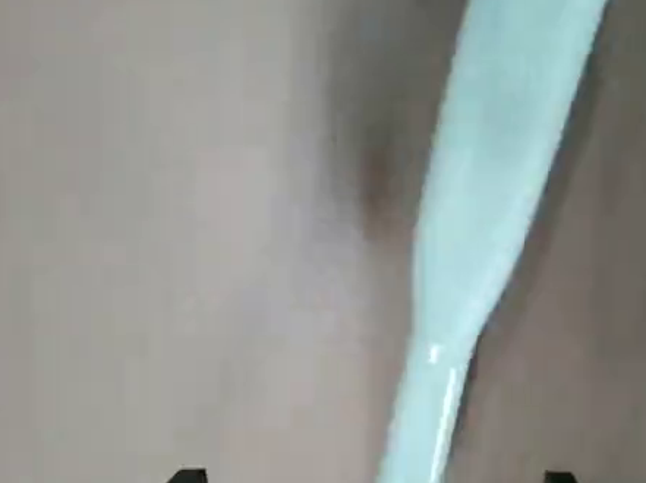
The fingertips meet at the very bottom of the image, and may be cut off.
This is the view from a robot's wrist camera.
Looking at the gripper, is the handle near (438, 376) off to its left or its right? Right, I think.
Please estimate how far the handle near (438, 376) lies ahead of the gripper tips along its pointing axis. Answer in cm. Roughly 5.7 centimetres.
